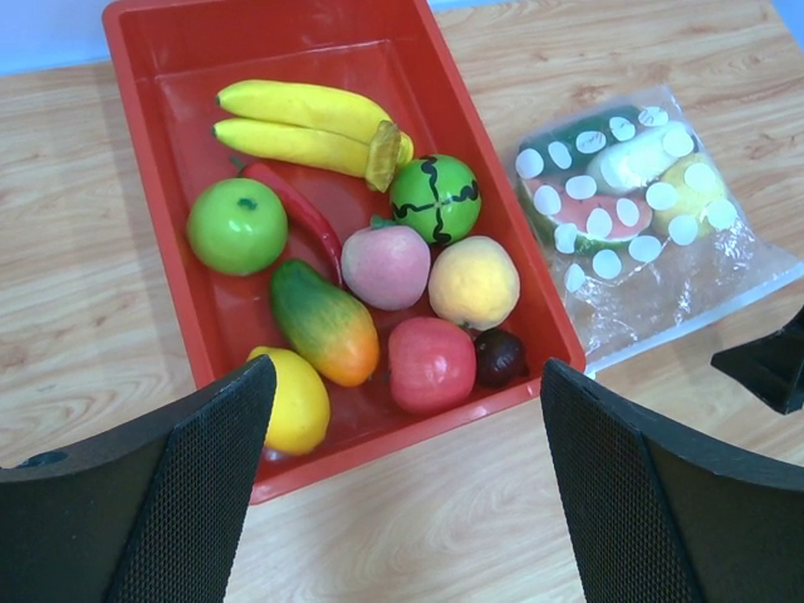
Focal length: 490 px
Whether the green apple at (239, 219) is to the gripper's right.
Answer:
No.
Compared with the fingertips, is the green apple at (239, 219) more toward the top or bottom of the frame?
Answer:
Top.
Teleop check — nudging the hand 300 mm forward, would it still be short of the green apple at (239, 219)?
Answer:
No.
